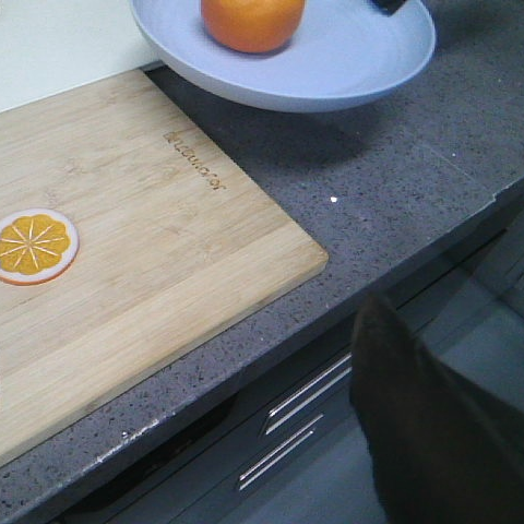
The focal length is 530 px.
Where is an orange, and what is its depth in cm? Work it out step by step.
Position in the image: (250, 26)
Edge pixels: (205, 26), (297, 26)
Span in the image = 297 - 205 = 92 px
Physical span ≈ 6.8 cm
Distance from the camera = focal length × physical span / span in the image = 530 × 6.8 / 92 = 39.2 cm
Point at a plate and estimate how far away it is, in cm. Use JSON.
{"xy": [350, 54], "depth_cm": 41.1}
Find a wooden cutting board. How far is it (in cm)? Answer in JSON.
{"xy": [188, 248], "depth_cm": 34.4}
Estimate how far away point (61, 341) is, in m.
0.299
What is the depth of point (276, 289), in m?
0.329
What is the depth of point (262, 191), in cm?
37.4
